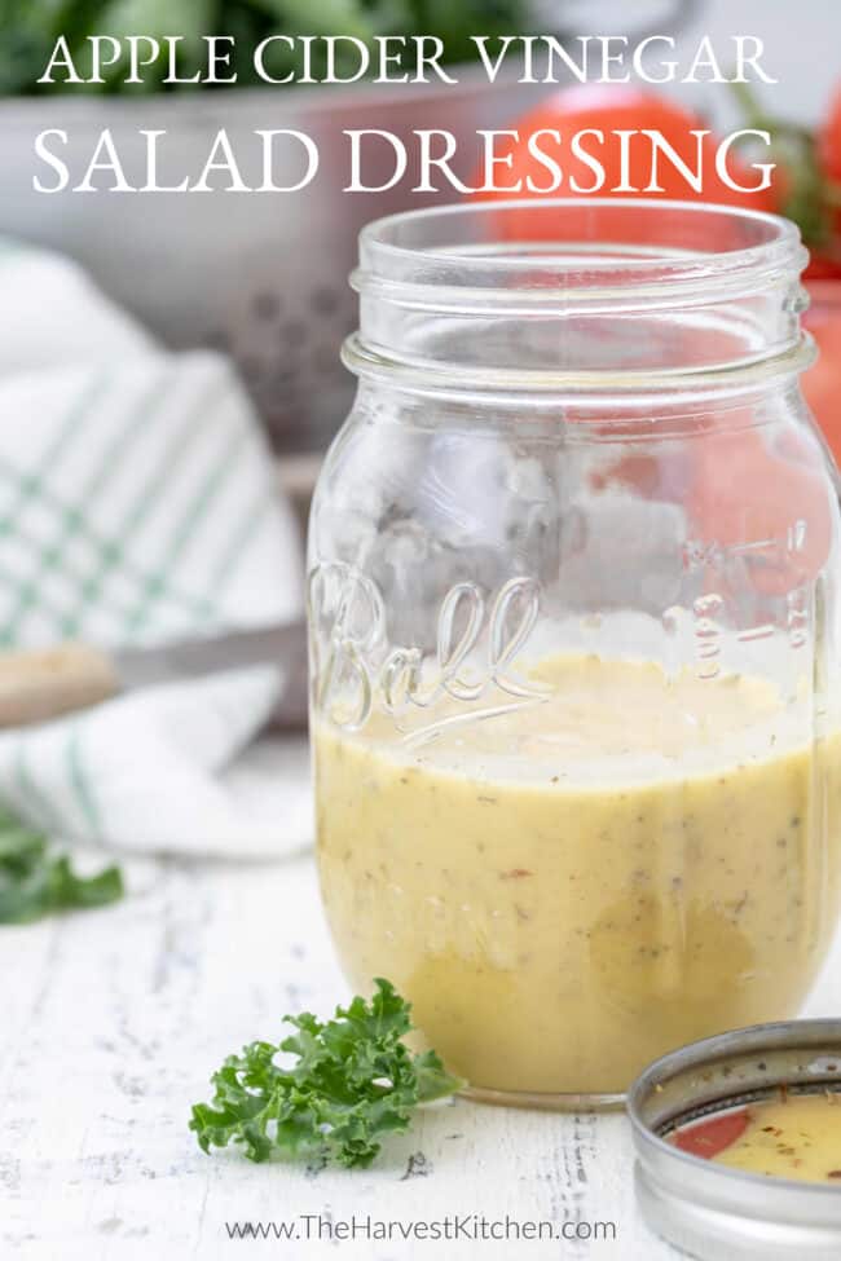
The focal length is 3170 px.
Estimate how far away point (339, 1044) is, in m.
0.51
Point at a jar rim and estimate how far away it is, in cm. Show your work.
Position in the image: (578, 294)
Edges: (361, 298), (800, 290)
Apparent size = sqrt((800 - 361)^2 + (298 - 290)^2) = 439 px
True size: about 7.3 cm
Distance from the camera = focal length * true size / apparent size = 3170 * 7.3 / 439 = 52.7 cm
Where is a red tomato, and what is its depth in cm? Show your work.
Position in the image: (608, 154)
Edges: (502, 146), (771, 190)
Apparent size = sqrt((771 - 502)^2 + (190 - 146)^2) = 273 px
True size: about 5.7 cm
Distance from the camera = focal length * true size / apparent size = 3170 * 5.7 / 273 = 66.2 cm
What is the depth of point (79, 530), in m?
0.74
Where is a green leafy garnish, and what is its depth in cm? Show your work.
Position in the image: (325, 1087)
Edges: (196, 1131), (431, 1050)
Apparent size = sqrt((431 - 196)^2 + (1131 - 1050)^2) = 249 px
True size: about 4.0 cm
Distance from the camera = focal length * true size / apparent size = 3170 * 4.0 / 249 = 50.9 cm
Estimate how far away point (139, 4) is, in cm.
73.6
